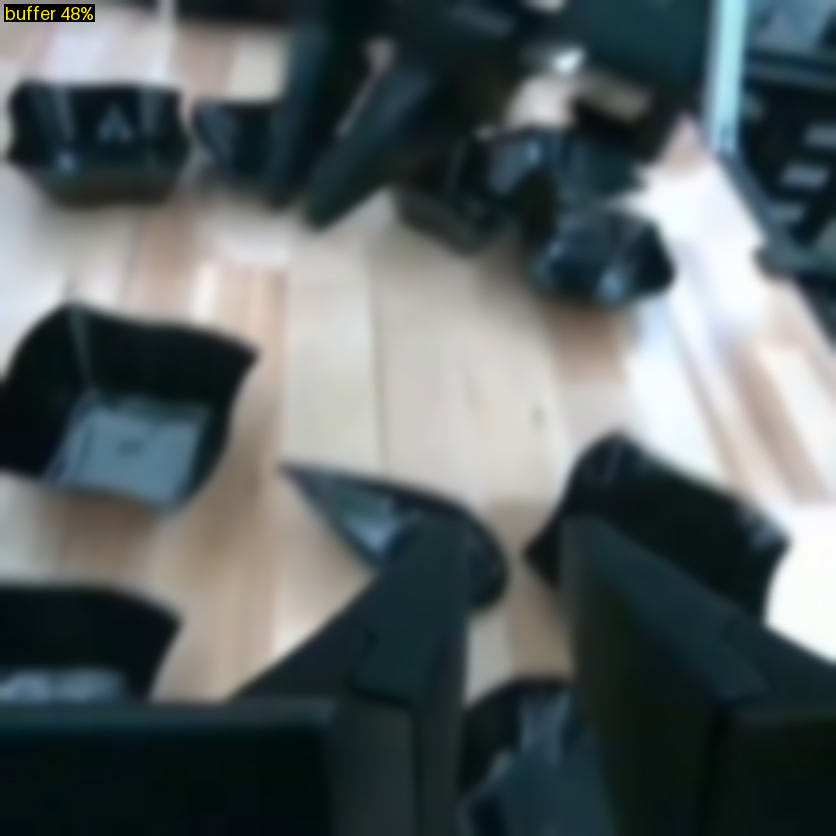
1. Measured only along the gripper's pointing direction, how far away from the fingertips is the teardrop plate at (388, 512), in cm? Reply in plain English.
About 17.0 cm, forward only.
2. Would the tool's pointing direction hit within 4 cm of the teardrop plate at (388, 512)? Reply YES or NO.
NO
